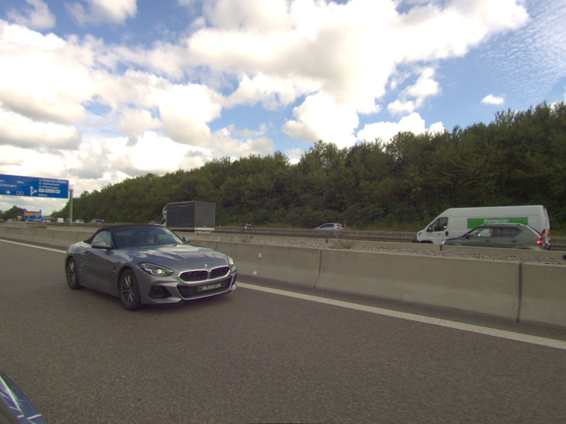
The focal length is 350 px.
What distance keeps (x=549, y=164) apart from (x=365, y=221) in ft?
77.0

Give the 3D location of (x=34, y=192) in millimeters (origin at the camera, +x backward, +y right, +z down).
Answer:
(-72646, -50779, -4003)

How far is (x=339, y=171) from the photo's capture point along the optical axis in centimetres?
6010

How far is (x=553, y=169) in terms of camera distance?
39.9 meters

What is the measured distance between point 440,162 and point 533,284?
160 feet

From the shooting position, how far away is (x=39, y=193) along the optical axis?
73.3 metres

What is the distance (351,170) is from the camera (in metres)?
65.3

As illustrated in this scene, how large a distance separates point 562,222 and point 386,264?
12.8 metres

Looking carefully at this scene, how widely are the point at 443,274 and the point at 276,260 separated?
365cm

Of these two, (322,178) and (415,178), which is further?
(322,178)

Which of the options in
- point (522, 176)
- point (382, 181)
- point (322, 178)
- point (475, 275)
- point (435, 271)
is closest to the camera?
point (475, 275)

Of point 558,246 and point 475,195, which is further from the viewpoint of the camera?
point 475,195

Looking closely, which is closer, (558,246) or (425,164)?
(558,246)

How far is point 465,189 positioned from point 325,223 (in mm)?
20802

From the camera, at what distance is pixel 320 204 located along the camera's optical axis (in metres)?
63.7

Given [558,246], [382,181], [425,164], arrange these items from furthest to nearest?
1. [382,181]
2. [425,164]
3. [558,246]

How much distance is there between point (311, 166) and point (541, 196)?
39.4 m

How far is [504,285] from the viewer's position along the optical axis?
5060 millimetres

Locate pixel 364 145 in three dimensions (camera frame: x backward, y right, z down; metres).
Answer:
(-69.84, 16.16, -12.91)

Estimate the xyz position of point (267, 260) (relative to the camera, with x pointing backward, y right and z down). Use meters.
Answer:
(-8.25, -0.36, 1.09)

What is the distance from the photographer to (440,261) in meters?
6.87

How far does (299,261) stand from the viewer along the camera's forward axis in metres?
7.63

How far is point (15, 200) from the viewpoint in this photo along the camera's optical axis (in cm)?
7027
